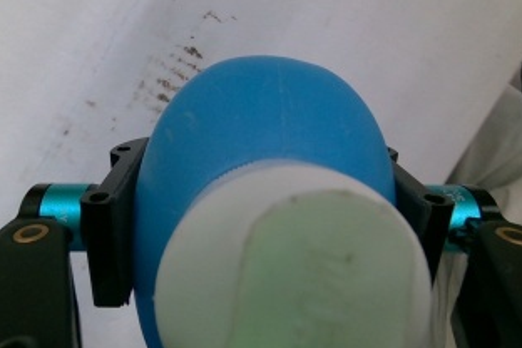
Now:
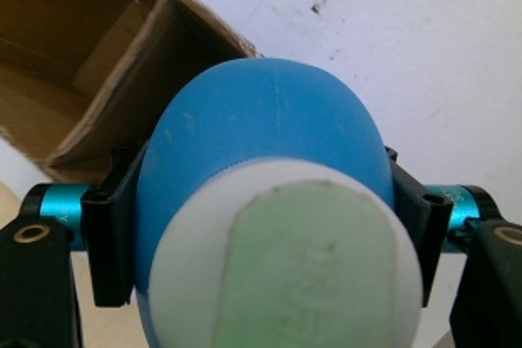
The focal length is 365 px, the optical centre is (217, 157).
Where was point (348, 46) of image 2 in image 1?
hidden
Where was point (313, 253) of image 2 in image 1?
moved
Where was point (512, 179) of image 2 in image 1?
out of view
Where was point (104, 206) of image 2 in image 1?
on the gripper
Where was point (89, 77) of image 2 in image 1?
out of view
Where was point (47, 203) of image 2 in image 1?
on the gripper
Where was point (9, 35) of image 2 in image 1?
out of view
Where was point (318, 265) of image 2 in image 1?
moved
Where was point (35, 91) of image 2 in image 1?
out of view
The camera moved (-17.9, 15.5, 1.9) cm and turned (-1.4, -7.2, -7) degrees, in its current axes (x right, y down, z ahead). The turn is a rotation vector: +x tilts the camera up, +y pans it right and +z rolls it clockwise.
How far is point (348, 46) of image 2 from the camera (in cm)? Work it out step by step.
Match in image 1: hidden, so can't triangulate
Estimated depth ≈ 29.9 cm
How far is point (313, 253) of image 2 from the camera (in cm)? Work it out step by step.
Match in image 1: it moved, so can't triangulate
Estimated depth ≈ 5.7 cm
